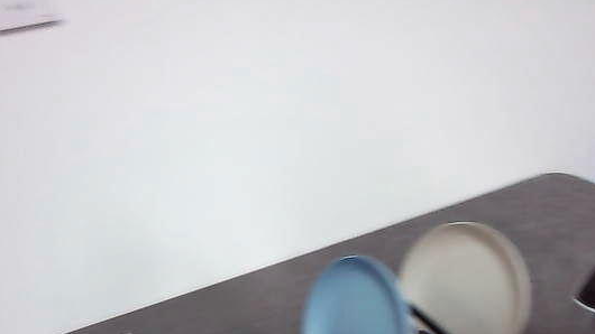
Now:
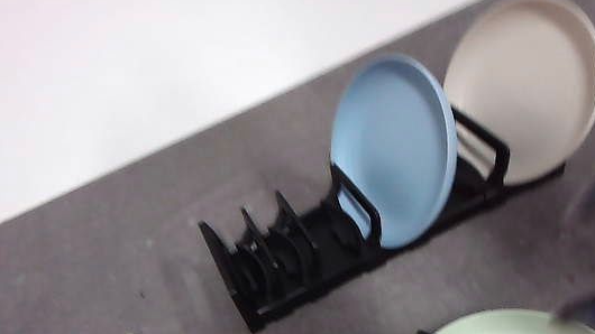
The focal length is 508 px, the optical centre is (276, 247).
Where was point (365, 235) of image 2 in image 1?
out of view
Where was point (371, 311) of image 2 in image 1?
out of view
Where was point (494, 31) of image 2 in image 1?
[440, 246]
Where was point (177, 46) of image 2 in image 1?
[177, 225]
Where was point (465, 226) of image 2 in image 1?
out of view
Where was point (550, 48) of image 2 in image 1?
[484, 264]
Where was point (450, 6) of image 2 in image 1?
[404, 217]
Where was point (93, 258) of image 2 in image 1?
out of view
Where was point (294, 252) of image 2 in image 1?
out of view
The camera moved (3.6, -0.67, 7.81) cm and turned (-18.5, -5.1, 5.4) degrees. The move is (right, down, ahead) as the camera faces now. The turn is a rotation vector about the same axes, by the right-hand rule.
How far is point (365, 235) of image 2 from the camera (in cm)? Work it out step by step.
Same point in image 1: out of view, so can't triangulate
Estimated depth: about 58.1 cm
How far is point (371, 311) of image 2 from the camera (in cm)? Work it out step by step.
Same point in image 1: out of view, so can't triangulate
Estimated depth: about 54.2 cm
